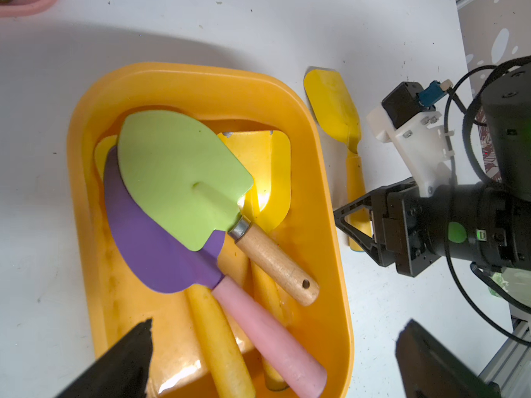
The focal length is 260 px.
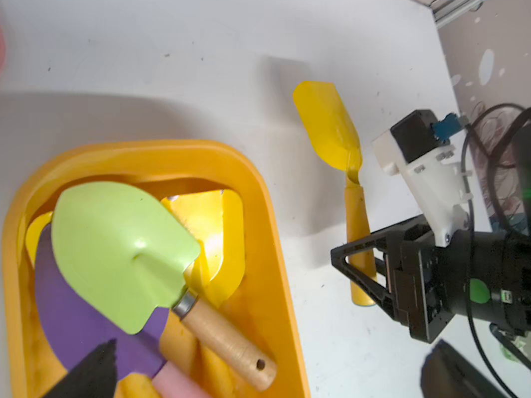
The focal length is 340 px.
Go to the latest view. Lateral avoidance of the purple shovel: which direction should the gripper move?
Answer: Right.
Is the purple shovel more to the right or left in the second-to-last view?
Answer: Left.
